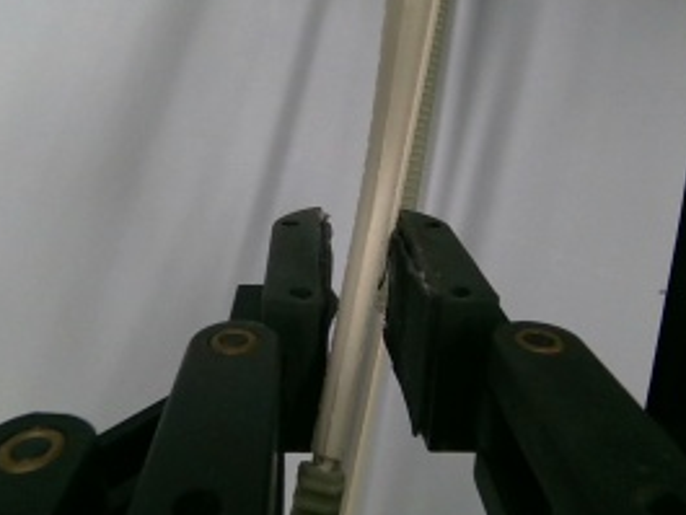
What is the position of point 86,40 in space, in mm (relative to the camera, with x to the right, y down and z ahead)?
(-71, -60, 152)

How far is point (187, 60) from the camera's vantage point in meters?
0.16

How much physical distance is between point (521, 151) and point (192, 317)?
0.357ft

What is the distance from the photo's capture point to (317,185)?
0.16m

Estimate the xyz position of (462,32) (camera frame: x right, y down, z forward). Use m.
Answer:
(0.037, -0.070, 0.176)

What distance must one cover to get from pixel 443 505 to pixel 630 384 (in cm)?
6.7

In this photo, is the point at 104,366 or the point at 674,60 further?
the point at 674,60

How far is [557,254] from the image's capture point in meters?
0.17

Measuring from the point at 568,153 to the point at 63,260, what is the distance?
150 mm

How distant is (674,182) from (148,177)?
0.16m

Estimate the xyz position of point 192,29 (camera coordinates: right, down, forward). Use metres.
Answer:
(-0.043, -0.065, 0.159)

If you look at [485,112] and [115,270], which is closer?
[115,270]

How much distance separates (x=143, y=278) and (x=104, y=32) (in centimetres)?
7.0

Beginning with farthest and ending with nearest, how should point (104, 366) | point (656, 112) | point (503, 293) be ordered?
1. point (656, 112)
2. point (503, 293)
3. point (104, 366)

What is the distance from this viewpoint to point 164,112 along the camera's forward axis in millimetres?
153

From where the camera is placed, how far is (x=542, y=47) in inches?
7.12

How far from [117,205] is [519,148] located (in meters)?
0.12

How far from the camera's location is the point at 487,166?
0.17 meters

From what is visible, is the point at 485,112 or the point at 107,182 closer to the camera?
the point at 107,182

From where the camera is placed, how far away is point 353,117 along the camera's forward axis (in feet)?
0.54

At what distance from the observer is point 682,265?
208 mm

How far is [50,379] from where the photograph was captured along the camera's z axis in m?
0.14

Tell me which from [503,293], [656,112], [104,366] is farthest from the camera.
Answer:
[656,112]
